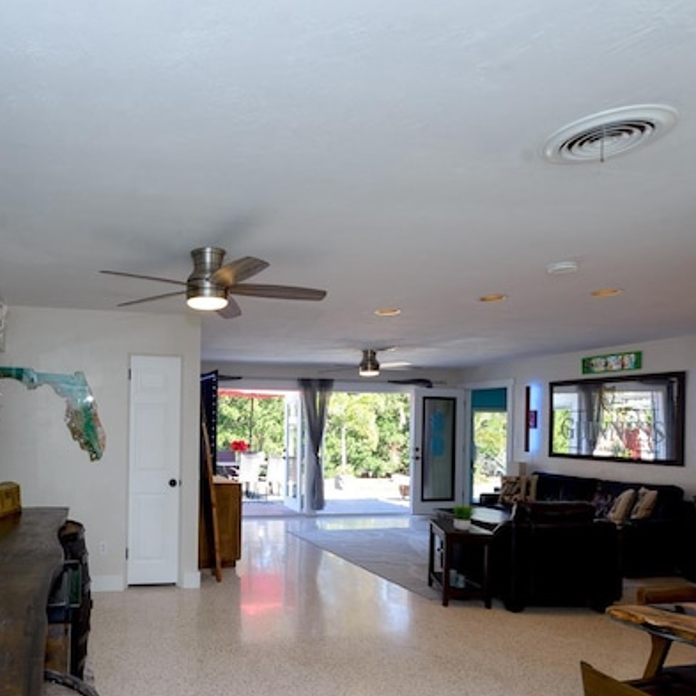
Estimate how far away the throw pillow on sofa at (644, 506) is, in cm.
630.9
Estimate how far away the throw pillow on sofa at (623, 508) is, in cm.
655.9
